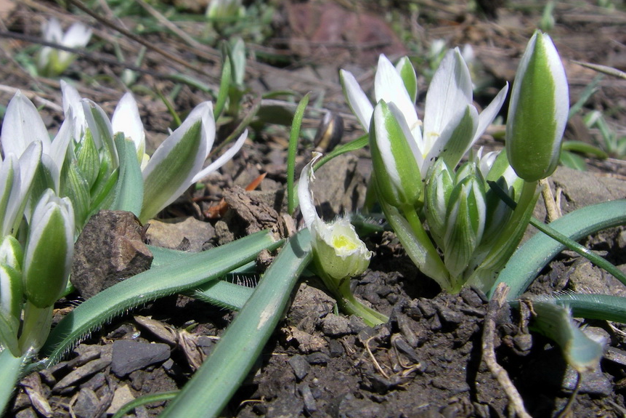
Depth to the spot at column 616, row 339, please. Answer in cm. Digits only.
13.9
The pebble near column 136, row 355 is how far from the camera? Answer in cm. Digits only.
13.8
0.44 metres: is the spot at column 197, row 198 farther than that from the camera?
no
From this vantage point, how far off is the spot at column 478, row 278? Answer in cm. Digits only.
14.0
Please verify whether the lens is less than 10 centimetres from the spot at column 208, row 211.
no
